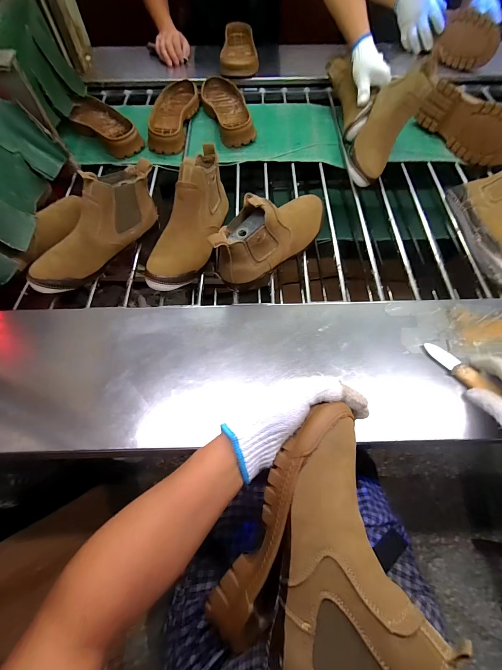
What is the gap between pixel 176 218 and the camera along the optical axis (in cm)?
55.9

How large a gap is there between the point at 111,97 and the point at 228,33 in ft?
1.46

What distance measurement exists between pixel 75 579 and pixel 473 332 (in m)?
0.62

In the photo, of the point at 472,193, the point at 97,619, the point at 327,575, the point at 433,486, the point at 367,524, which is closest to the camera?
the point at 97,619

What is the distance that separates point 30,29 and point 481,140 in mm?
1139

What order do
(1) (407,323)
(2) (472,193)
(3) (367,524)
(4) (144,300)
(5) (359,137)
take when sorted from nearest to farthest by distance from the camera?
(3) (367,524)
(1) (407,323)
(2) (472,193)
(5) (359,137)
(4) (144,300)

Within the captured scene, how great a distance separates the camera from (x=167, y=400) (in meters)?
0.45

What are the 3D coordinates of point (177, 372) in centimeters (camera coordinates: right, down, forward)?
(-11.5, 6.0, 46.7)

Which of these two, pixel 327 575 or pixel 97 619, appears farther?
pixel 327 575

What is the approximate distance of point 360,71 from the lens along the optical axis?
73.7 cm

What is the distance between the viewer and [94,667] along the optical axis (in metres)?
0.23

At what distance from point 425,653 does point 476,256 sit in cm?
64.9

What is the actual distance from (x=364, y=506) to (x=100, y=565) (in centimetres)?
39.3

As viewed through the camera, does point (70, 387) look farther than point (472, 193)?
No

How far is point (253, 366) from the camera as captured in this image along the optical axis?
0.47m

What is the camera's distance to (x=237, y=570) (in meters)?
0.33

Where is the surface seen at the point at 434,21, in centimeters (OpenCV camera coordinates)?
(56.0, -95.7, 90.8)

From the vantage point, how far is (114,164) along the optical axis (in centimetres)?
76.3

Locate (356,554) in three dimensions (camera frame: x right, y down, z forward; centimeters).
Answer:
(9.9, 20.6, 27.8)

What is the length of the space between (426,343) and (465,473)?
836mm

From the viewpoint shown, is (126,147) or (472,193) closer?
(472,193)

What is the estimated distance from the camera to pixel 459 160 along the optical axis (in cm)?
76.9

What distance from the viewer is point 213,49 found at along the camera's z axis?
108.6cm
